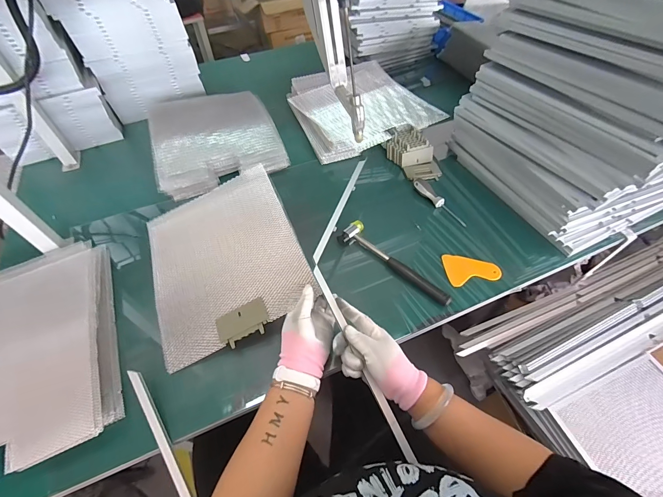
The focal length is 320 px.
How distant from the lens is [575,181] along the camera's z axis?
544 mm

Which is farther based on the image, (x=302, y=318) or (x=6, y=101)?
(x=6, y=101)

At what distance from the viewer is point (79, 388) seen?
1.454 ft

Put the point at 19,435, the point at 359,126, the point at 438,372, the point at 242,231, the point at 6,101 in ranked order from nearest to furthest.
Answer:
the point at 359,126 → the point at 19,435 → the point at 242,231 → the point at 6,101 → the point at 438,372

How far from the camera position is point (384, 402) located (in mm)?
448

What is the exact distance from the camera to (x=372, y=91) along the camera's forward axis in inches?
35.28

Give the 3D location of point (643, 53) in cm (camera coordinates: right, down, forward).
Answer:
(41.6, -26.1, 42.3)

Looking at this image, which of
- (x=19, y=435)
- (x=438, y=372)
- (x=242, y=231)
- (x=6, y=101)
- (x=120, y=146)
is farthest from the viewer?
(x=438, y=372)

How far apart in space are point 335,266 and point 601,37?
22.53 inches

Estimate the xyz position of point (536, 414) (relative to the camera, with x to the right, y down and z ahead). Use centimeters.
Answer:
(41.4, 33.6, 64.2)

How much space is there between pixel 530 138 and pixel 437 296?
34.0 cm

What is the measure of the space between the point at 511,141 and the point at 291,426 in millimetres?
625

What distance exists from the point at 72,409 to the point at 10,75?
0.683m

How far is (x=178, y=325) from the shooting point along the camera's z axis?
537 millimetres

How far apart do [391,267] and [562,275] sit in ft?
2.775

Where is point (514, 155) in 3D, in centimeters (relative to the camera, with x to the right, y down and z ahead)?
(35.7, -18.1, 61.9)

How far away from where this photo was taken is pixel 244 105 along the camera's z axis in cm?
86.3

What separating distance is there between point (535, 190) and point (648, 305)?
409 millimetres

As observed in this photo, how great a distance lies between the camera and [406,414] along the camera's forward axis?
448 mm

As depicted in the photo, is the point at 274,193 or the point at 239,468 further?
the point at 274,193

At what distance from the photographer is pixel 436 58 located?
113.8 cm

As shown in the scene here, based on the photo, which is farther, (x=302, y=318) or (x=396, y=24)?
(x=396, y=24)

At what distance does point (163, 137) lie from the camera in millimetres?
741
